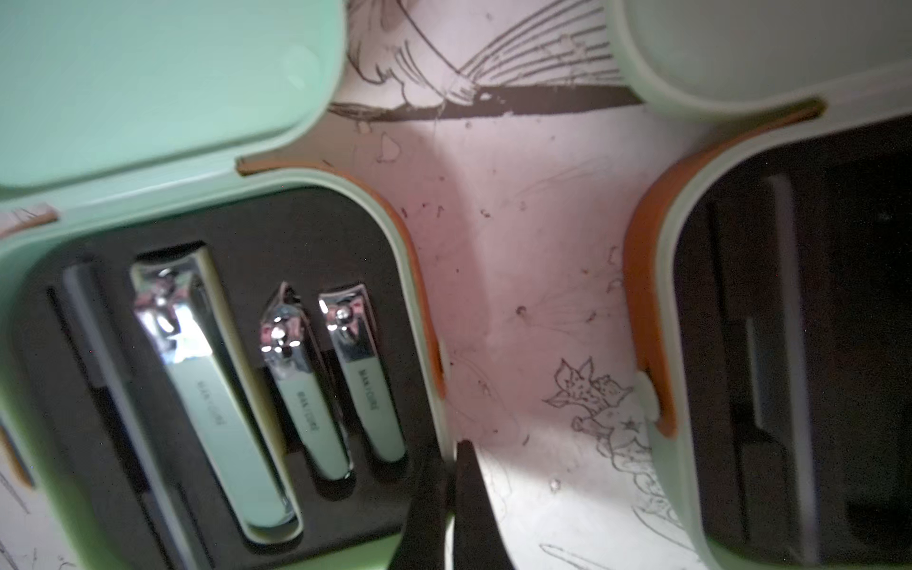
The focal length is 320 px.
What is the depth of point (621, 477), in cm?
9.9
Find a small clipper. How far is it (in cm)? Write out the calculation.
Position in the image: (343, 305)
Endpoints: (341, 291), (383, 460)
Size in pixels = √((383 − 341)² + (460 − 291)²) = 174 px
Physical size ≈ 4.8 cm
Depth = focal length × physical size / size in pixels = 320 × 4.8 / 174 = 8.8 cm
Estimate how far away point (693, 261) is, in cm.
7.2
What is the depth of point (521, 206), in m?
0.091
